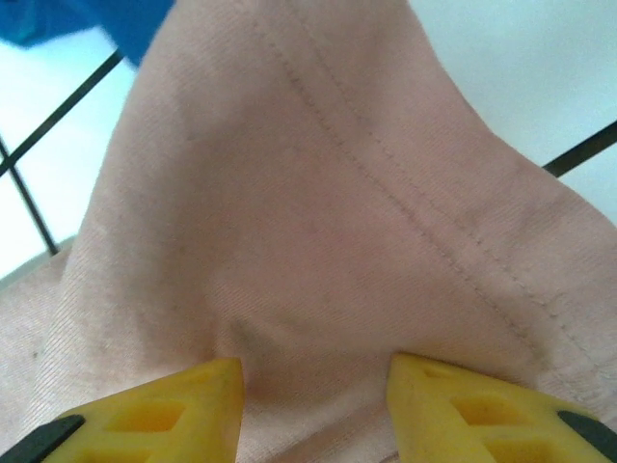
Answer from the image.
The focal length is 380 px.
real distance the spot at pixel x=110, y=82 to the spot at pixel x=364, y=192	9cm
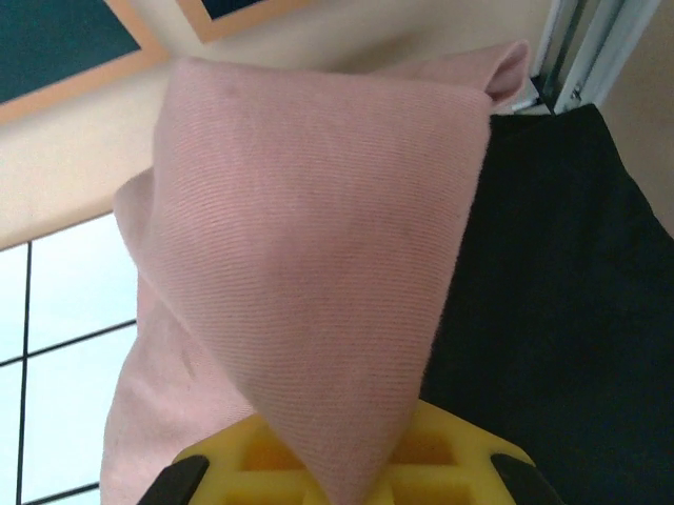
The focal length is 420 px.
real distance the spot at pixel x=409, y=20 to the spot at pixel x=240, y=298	25cm
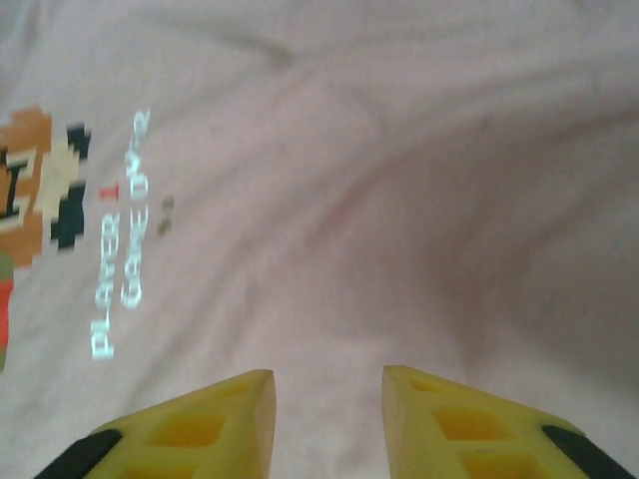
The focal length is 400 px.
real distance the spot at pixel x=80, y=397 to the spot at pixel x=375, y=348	16cm
